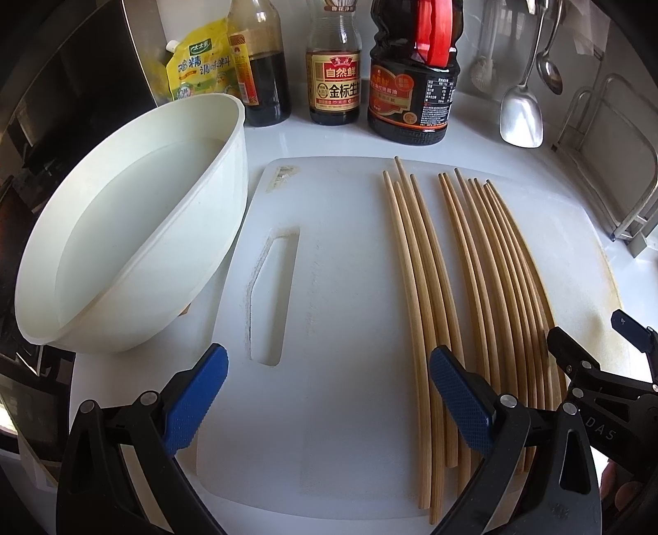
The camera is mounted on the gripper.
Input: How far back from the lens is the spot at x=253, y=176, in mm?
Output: 230 mm
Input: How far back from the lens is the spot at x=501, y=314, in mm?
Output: 131 mm
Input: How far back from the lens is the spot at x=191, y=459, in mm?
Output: 107 mm
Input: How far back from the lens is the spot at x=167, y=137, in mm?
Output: 235 mm
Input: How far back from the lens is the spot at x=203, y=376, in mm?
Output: 82 mm
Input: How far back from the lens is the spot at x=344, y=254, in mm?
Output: 164 mm
